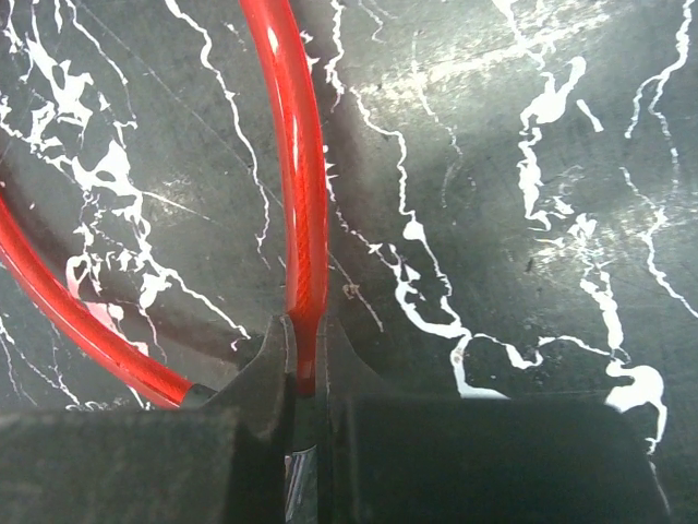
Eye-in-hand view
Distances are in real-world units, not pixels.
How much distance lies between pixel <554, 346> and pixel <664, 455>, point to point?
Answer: Just about 0.053 metres.
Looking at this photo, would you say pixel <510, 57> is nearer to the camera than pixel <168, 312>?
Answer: Yes.
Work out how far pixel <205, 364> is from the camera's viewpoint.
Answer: About 0.199 metres.
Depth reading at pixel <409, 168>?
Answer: 0.162 metres.
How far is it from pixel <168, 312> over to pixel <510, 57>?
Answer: About 0.160 metres.
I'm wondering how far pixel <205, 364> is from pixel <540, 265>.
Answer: 0.137 metres
